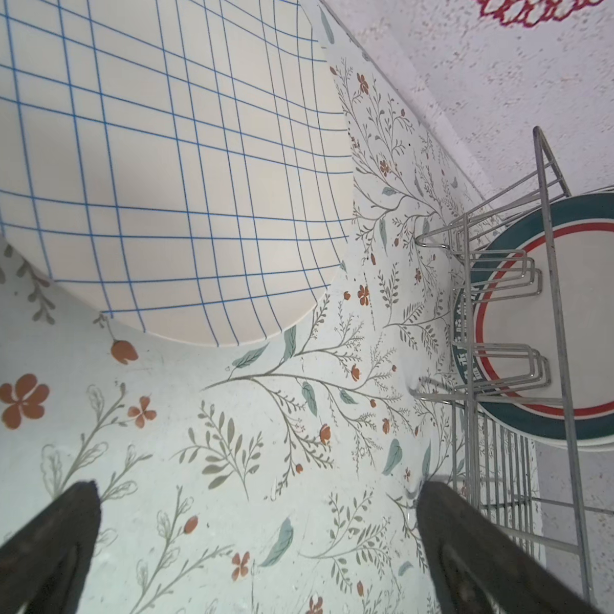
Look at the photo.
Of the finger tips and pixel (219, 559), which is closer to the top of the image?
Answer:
the finger tips
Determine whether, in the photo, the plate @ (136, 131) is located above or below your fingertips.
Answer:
above
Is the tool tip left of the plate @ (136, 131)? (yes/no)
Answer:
no
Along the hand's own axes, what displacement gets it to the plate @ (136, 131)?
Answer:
left: 59 mm; up: 83 mm; forward: 113 mm
